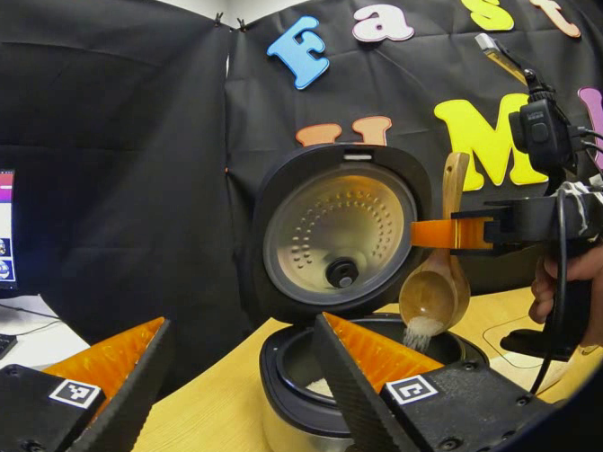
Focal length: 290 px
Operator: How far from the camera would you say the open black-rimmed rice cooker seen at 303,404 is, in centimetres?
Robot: 20.9 cm from the camera.
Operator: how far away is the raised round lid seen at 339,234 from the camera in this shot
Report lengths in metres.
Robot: It's roughly 0.324 m from the lens.
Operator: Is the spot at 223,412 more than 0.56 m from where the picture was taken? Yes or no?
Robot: No
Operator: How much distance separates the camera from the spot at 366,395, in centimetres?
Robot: Somewhere near 7.8 cm.
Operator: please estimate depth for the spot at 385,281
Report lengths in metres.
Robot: The depth is 0.354 m.
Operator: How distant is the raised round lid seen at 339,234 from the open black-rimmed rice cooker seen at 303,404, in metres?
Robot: Best guess: 0.208 m.
